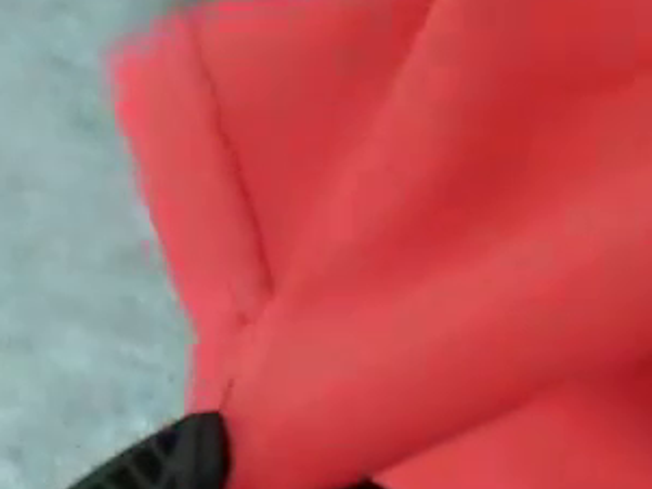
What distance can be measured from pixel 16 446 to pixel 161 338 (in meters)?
0.043

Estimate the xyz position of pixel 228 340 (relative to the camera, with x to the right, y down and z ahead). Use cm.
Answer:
(-1.8, 1.8, 18.0)

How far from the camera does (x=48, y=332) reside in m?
0.206

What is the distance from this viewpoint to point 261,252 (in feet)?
0.572

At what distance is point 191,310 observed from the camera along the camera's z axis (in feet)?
0.620

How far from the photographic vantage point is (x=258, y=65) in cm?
17.5

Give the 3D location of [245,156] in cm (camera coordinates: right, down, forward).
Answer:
(-1.4, -1.6, 17.6)

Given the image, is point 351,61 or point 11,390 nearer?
point 351,61

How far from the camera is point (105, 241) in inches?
7.93

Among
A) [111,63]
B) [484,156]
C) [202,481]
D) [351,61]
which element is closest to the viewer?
[202,481]

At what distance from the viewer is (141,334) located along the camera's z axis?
20.0cm

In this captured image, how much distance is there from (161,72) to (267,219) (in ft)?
0.118

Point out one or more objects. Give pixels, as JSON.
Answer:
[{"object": "red shirt", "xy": [614, 146]}]

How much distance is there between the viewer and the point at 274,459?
12.3 cm

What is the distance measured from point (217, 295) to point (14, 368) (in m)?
0.058

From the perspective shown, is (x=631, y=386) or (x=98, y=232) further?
(x=98, y=232)

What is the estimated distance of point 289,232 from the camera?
17.3 cm

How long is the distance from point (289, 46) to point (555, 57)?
0.164 feet
